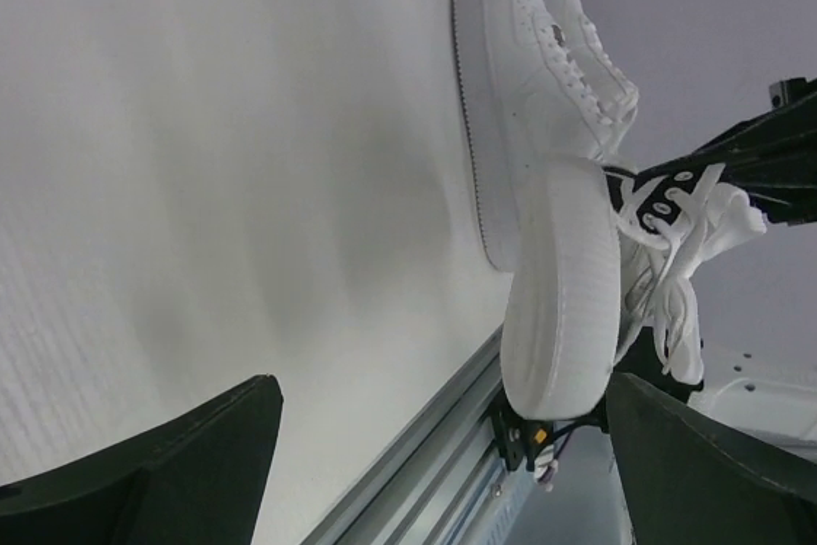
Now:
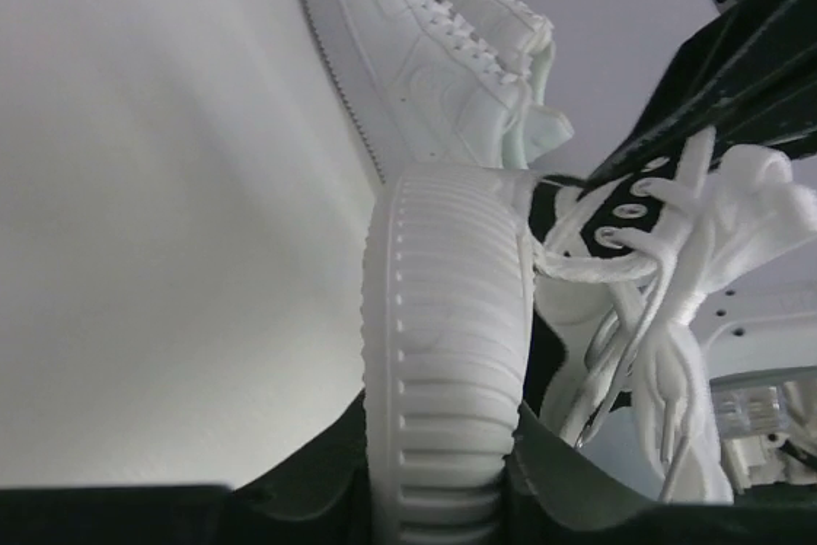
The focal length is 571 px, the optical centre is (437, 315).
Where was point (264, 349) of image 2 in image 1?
[372, 273]
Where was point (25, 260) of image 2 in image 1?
[247, 131]
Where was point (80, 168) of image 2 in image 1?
[292, 79]
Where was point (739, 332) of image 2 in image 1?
[749, 388]
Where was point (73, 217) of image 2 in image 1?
[280, 113]
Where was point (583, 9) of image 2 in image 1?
[659, 92]
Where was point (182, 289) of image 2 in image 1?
[332, 200]
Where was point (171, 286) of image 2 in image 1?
[326, 194]
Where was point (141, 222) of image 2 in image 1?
[319, 136]
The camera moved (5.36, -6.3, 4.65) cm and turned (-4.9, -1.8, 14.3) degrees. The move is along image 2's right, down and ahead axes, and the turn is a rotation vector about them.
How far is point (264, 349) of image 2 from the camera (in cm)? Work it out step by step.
Match in image 1: (372, 273)
Lens distortion: small
With the camera's turn undone = (372, 273) rotated by (4.9, 1.8, -14.3) degrees = (375, 240)
Shift in x = 375 - 264 = 111 px
Pixels from centre = 375 - 437 = -62 px
Depth = (focal length × move right - pixels from centre × move ahead) / shift = (571 × 5.36 - (-62) × 4.65) / 111 = (3060.56 - (-288.3)) / 111 = 3348.86 / 111 = 30.2 cm
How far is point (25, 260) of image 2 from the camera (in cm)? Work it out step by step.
Match in image 1: (247, 131)
Lens distortion: small
With the camera's turn undone = (247, 131) rotated by (4.9, 1.8, -14.3) degrees = (215, 130)
Shift in x = 215 - 25 = 190 px
Pixels from centre = 215 - 437 = -222 px
Depth = (focal length × move right - pixels from centre × move ahead) / shift = (571 × 5.36 - (-222) × 4.65) / 190 = (3060.56 - (-1032.3)) / 190 = 4092.86 / 190 = 21.5 cm
